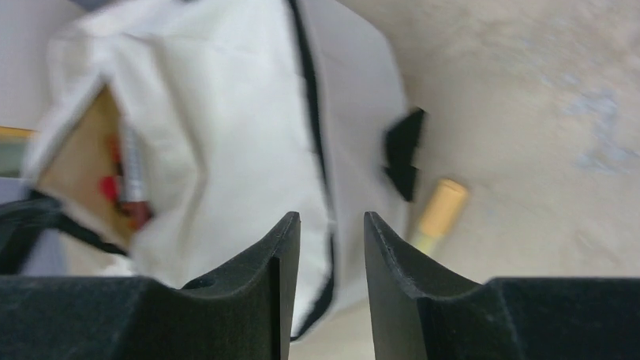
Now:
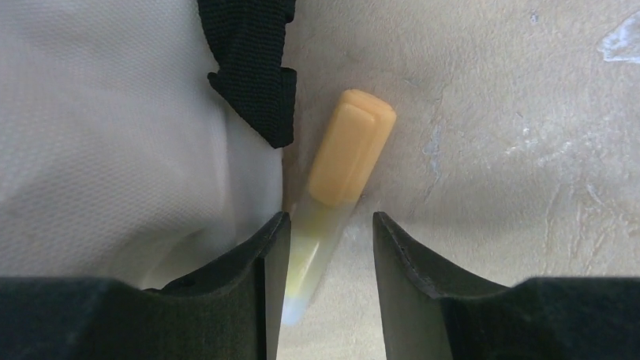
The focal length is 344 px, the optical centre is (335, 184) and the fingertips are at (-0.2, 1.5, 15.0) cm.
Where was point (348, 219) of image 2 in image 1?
[441, 249]
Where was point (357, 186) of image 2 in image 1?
[445, 227]
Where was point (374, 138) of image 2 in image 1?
[456, 202]
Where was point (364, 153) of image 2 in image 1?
[450, 210]
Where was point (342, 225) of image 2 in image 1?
[438, 251]
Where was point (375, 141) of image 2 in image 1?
[456, 204]
